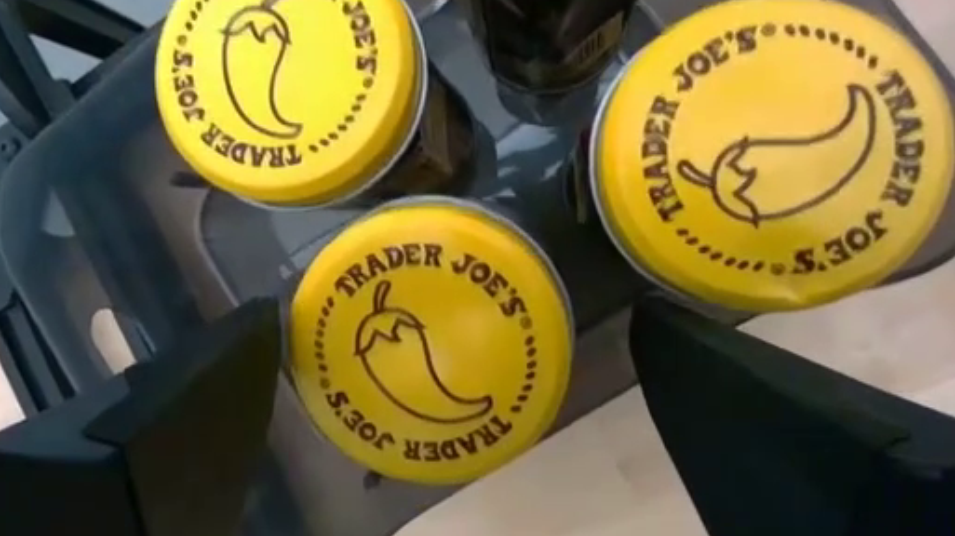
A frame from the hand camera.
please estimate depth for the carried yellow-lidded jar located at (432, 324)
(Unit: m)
0.094 metres
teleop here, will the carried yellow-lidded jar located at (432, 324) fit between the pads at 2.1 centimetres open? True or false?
false
